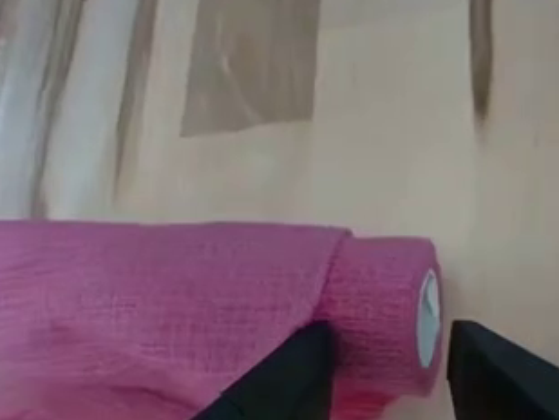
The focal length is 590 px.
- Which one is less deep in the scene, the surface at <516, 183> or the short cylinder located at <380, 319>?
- the short cylinder located at <380, 319>
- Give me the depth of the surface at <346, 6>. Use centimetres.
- 19.7 centimetres
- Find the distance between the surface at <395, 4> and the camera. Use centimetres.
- 18.9 centimetres
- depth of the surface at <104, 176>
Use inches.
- 8.4 inches
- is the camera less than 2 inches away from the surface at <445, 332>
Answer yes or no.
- no
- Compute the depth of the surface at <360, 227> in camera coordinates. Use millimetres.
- 164 millimetres
